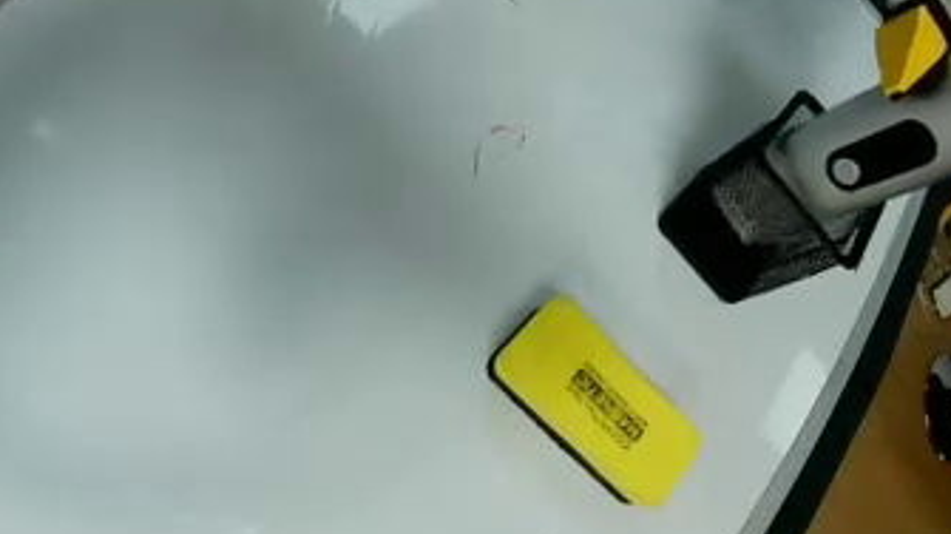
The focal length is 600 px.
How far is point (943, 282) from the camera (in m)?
1.788
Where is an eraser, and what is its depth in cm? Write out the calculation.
Location: (600, 407)
Opposite edges: (518, 324), (679, 485)
Apparent size = √((679 - 518)² + (485 - 324)²) = 228 px
True size ≈ 11.4 cm
Distance = focal length · true size / apparent size = 600 · 11.4 / 228 = 30.0 cm
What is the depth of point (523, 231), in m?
0.311
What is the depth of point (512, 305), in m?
0.302
